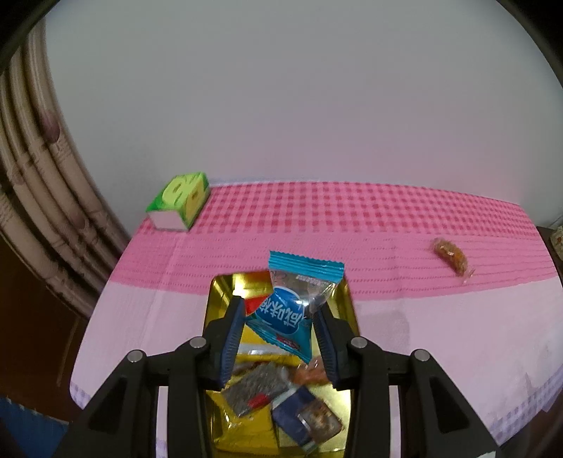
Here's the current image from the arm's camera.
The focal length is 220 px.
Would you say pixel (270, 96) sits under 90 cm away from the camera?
Yes
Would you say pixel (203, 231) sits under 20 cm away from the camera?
No
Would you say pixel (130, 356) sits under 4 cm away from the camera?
No
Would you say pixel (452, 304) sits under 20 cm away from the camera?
No
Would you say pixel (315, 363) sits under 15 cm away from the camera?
No
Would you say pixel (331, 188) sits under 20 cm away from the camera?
No
